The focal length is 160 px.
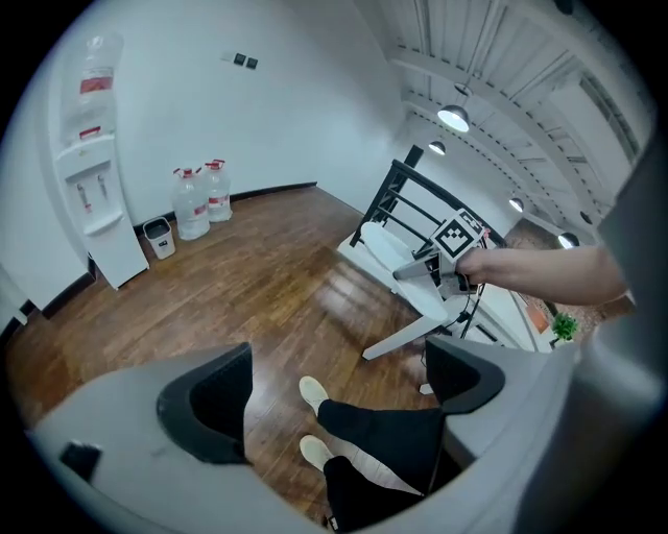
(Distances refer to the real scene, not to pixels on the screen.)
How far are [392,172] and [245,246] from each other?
4.443 feet

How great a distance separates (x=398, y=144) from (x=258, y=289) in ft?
20.242

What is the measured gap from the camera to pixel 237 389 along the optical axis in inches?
3.08

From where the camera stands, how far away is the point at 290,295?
107.4 centimetres

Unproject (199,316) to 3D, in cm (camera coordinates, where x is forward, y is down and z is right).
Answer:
(71.2, 29.7, -79.2)

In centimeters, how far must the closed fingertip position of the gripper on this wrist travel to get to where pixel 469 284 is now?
31.1

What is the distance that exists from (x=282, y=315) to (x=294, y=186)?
7.166ft

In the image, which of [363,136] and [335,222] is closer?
[335,222]

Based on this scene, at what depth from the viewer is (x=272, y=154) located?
5.329ft

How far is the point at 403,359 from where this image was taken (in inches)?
40.74

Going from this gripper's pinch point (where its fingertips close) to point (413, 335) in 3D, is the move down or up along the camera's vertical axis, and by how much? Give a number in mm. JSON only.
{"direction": "down", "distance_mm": 272}

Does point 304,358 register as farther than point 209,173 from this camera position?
No

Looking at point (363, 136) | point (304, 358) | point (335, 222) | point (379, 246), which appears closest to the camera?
point (379, 246)

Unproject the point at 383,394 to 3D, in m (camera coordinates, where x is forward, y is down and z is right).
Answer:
(0.803, 0.817, 0.290)

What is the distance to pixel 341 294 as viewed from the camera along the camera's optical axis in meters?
1.269

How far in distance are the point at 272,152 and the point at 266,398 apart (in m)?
2.311

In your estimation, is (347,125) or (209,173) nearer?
(209,173)

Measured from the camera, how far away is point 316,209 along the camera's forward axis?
220.1 centimetres

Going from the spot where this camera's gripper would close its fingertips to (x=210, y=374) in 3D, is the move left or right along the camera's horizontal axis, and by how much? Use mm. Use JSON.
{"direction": "left", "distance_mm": 74}

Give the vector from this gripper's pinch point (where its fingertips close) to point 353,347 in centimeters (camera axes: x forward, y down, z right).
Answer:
(86.6, 50.0, 9.8)

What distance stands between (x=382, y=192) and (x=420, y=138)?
17.118 feet

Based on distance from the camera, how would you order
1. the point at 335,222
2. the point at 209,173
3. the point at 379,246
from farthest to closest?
the point at 335,222 > the point at 209,173 > the point at 379,246

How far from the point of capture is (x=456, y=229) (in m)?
0.235

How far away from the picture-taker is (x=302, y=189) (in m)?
2.573

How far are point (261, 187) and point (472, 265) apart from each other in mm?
2256

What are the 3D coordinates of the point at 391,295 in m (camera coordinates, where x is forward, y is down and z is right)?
(1.500, 0.304, 0.541)

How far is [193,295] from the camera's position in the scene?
766 millimetres
